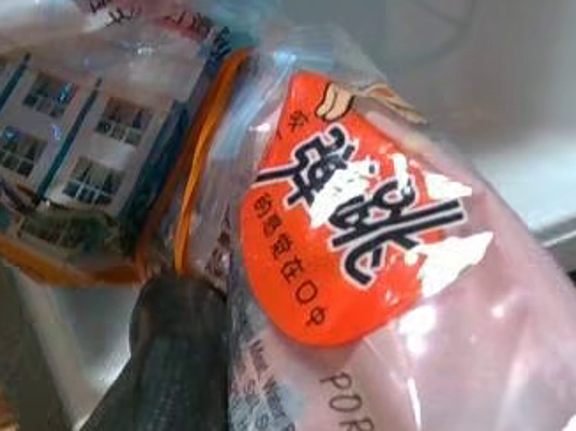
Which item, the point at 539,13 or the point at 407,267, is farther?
the point at 539,13

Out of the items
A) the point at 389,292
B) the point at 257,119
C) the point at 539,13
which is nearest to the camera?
the point at 389,292

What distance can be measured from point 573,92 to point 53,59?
0.44m

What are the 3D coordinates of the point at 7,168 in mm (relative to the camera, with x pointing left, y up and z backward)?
(32, 5, -80)

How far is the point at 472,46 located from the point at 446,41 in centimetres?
2.0

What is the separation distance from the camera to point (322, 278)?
0.207ft

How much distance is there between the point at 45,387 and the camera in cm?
29.4

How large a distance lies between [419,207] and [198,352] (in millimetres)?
25

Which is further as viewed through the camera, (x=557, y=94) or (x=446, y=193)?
(x=557, y=94)

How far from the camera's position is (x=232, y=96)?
8.6 cm

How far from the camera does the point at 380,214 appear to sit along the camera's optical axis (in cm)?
6.3

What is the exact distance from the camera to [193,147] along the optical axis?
0.287 ft

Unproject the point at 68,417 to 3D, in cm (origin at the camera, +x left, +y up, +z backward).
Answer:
(9.5, -8.7, -30.1)

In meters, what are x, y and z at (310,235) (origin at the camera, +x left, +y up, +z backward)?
(-0.002, -0.002, -0.066)

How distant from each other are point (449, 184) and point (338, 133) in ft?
0.04

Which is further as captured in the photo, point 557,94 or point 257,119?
point 557,94

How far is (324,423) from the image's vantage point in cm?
6.0

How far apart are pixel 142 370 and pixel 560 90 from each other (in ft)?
1.52

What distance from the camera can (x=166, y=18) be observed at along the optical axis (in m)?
0.08

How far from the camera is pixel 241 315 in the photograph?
69 millimetres

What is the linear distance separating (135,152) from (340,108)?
0.03m

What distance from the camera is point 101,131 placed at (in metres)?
0.08

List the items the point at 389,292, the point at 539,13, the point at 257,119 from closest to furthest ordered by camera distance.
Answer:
the point at 389,292, the point at 257,119, the point at 539,13
